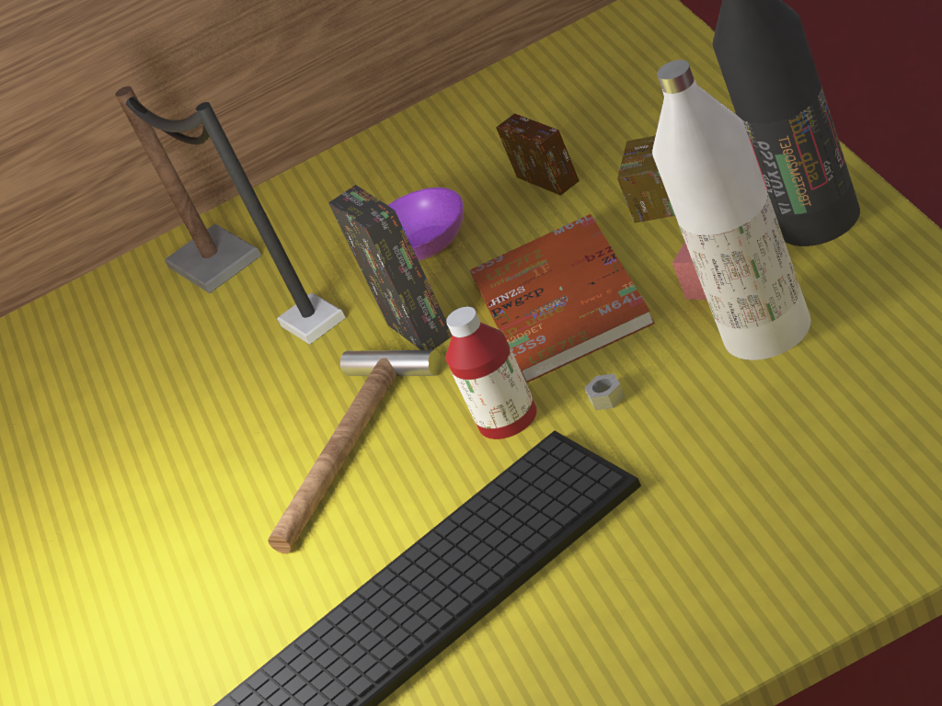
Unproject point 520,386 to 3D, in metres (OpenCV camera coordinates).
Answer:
(0.048, 0.033, 2.183)

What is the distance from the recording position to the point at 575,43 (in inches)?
108.69

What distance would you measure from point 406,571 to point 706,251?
1.343ft

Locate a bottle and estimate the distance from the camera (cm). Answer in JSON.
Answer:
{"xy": [727, 220], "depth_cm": 205.4}

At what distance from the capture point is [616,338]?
2.258 meters

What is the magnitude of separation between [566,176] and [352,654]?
2.339 ft

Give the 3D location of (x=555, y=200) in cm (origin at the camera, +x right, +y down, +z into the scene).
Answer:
(9.4, -17.1, 250.1)

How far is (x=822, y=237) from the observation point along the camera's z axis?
7.401 feet

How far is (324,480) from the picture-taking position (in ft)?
7.290

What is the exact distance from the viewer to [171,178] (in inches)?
101.61

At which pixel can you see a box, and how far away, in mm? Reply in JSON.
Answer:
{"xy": [537, 153], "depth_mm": 2482}

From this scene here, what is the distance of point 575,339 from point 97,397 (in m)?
0.598

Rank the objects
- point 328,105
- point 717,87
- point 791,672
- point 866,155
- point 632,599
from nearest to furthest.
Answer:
point 791,672 < point 632,599 < point 717,87 < point 328,105 < point 866,155

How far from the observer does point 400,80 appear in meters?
2.765

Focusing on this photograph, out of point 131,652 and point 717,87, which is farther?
point 717,87

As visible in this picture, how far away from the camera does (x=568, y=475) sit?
6.867 ft

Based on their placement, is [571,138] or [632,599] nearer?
[632,599]

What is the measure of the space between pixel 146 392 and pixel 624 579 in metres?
0.733

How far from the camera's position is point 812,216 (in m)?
2.240
